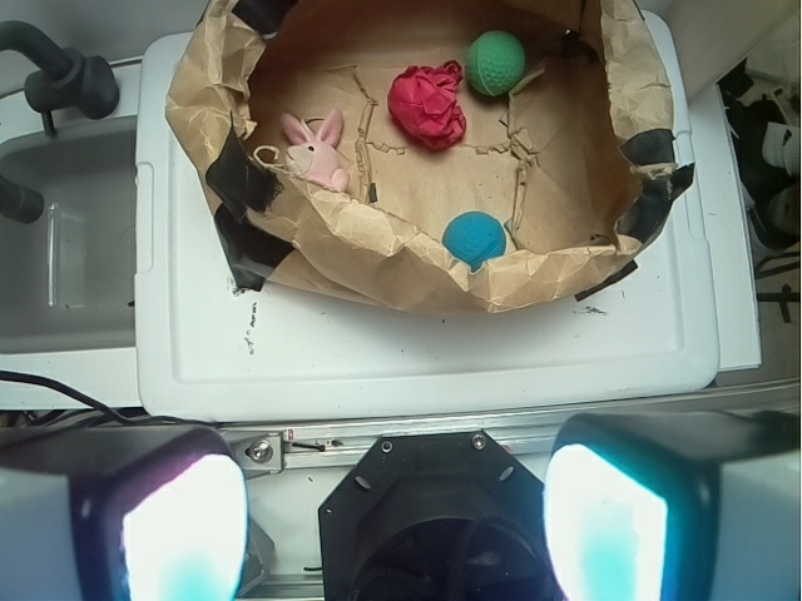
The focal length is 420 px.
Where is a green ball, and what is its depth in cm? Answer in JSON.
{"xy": [496, 63], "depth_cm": 27.0}
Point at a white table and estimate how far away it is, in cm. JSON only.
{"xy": [415, 358], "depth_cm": 29.3}
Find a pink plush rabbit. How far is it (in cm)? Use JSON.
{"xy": [315, 147], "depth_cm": 27.2}
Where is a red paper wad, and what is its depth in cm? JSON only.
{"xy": [427, 104], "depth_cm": 26.1}
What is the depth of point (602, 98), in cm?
27.9
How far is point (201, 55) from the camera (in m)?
0.21
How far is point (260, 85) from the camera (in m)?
0.31
